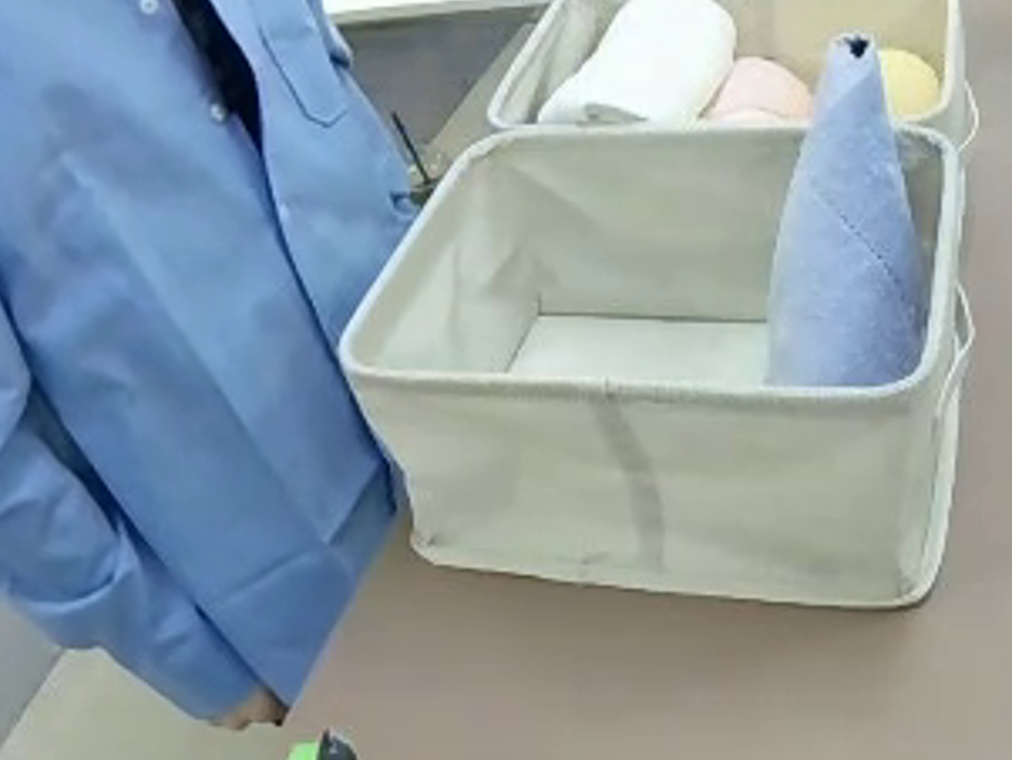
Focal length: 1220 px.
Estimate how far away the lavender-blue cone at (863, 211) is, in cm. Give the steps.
Actual size ≈ 6.4 cm
Endpoints: (785, 211), (912, 211)
Apparent size = 912 - 785 = 127 px
Distance from the camera = focal length · actual size / apparent size = 1220 · 6.4 / 127 = 61.5 cm
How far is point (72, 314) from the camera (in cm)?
52.1
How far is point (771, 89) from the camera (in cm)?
82.9
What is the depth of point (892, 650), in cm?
55.1
